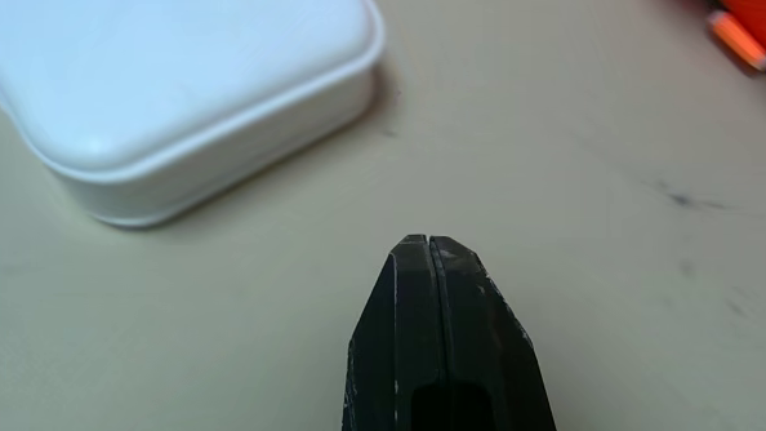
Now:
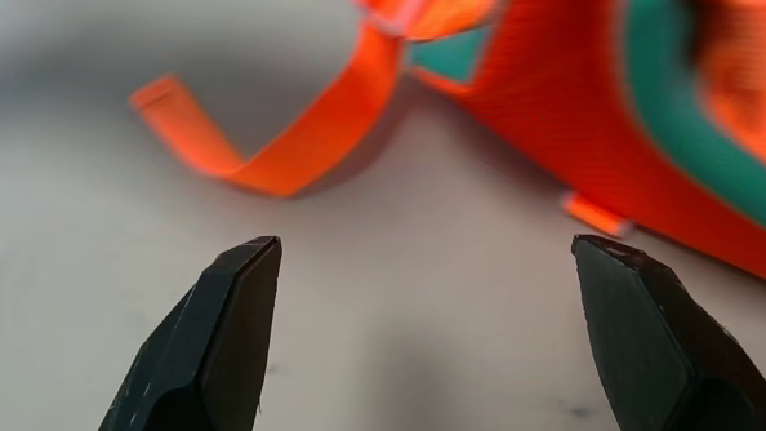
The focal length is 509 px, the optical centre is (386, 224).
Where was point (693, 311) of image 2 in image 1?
on the gripper
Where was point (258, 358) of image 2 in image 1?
on the gripper
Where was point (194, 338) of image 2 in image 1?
on the gripper
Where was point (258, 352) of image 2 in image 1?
on the gripper
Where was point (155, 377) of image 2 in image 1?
on the gripper
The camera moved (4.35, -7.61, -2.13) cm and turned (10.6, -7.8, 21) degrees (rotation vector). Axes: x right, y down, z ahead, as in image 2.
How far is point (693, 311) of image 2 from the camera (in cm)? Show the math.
In image 1: it moves with the camera, so can't triangulate
Depth ≈ 8.7 cm
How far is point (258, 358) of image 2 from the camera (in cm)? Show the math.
In image 1: it moves with the camera, so can't triangulate
Depth ≈ 10.7 cm
